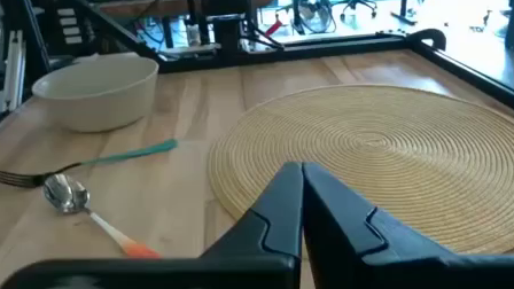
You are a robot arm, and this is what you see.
jaw tips to the spoon @ (65, 193) forward along the tool axis = 9 inches
the spoon @ (65, 193) horizontal offset from tool tip = left 9 inches
fingertip-to-fork @ (17, 179) lateral offset = left 12 inches
